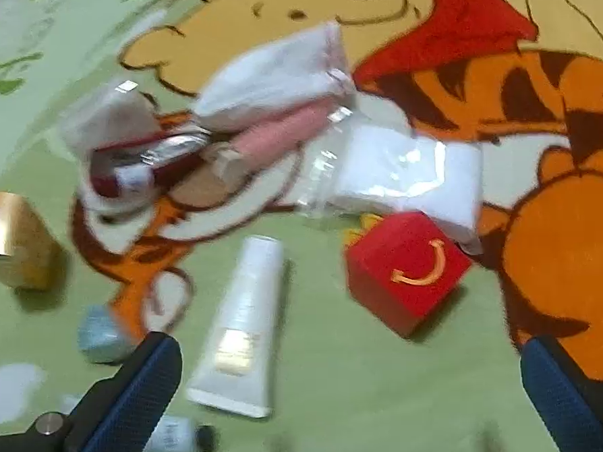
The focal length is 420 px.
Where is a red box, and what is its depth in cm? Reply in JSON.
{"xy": [405, 272], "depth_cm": 21.8}
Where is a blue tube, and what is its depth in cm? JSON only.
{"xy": [178, 437], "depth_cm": 19.4}
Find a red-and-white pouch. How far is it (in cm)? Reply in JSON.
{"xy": [222, 123], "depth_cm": 29.3}
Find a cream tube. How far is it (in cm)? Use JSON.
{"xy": [242, 320], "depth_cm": 22.2}
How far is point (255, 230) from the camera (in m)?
0.279
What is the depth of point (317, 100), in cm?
30.3
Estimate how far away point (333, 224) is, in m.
0.278
